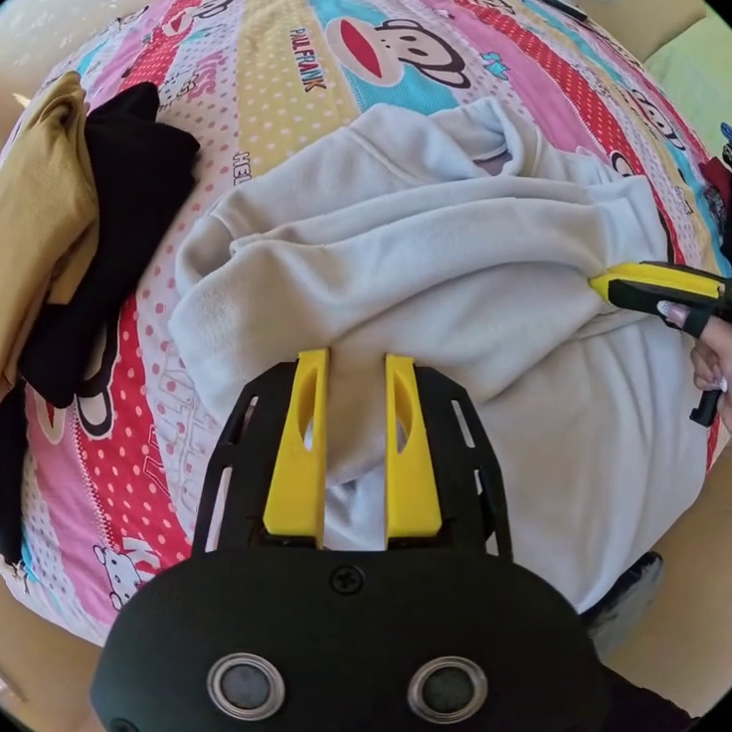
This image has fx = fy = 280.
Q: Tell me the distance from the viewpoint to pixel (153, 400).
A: I'd estimate 18.8 centimeters.
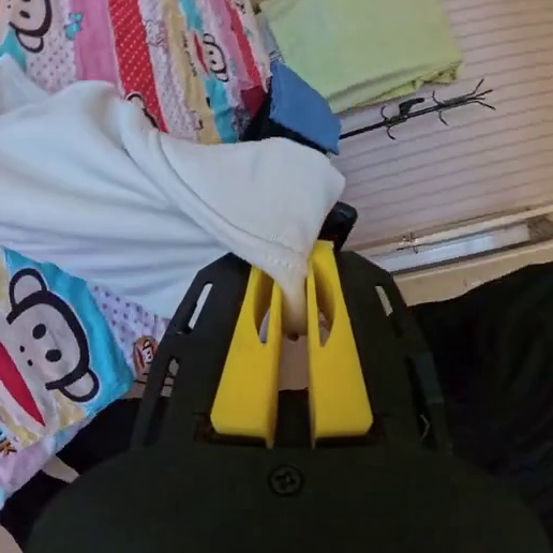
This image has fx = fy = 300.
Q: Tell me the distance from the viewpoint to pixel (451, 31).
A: I'd estimate 157.3 centimeters.
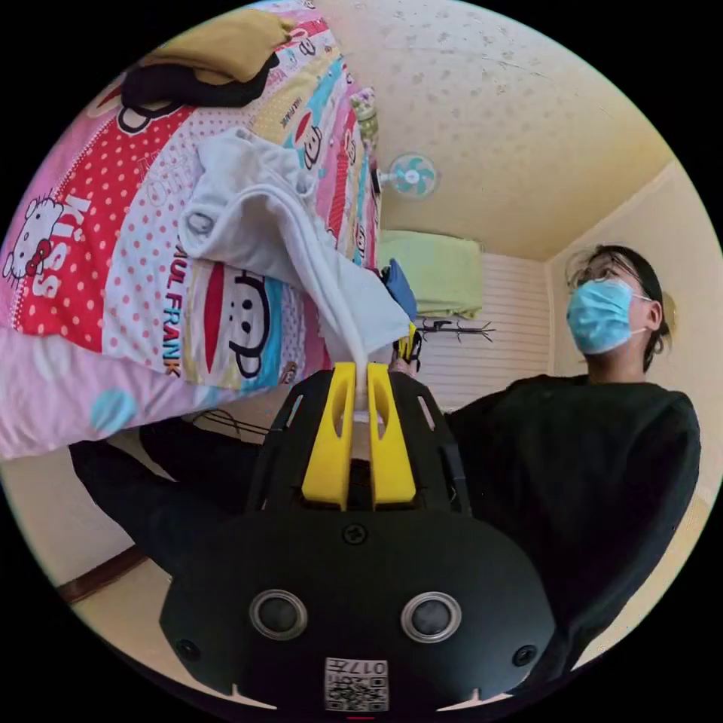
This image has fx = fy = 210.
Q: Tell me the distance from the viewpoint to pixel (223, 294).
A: I'd estimate 27.6 centimeters.
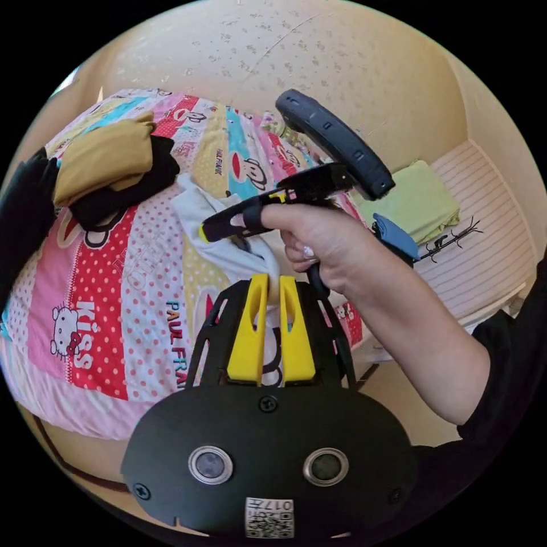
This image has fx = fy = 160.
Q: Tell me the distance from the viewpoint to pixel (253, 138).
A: I'd estimate 75.2 centimeters.
